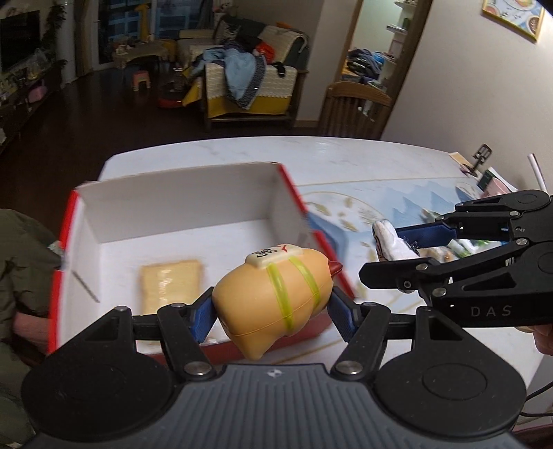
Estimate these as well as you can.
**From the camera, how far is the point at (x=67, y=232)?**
About 21.3 centimetres from the camera.

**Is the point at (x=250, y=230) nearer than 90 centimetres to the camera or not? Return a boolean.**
True

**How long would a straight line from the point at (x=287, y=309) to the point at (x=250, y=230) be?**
28.3 centimetres

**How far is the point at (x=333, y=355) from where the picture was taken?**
Somewhere near 29.0 centimetres.

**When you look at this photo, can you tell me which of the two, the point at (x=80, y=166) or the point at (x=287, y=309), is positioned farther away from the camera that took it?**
Farther: the point at (x=80, y=166)

